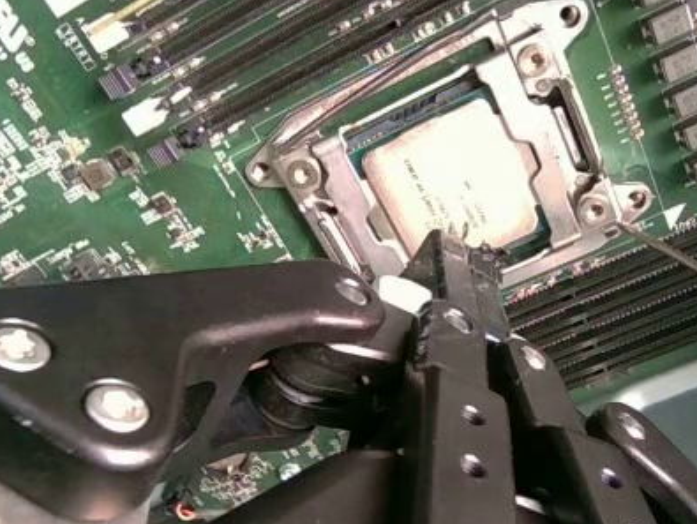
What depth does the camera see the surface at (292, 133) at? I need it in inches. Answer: Roughly 7.9 in.
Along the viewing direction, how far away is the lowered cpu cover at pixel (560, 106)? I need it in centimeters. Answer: Maybe 18.7 cm.
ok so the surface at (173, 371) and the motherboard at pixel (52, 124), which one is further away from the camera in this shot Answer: The motherboard at pixel (52, 124) is farther.
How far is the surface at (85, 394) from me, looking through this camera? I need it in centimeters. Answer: Estimated at 7.2 cm.
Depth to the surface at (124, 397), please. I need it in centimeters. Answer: Roughly 7.4 cm.
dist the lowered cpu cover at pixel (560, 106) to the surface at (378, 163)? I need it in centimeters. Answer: Roughly 5.1 cm.
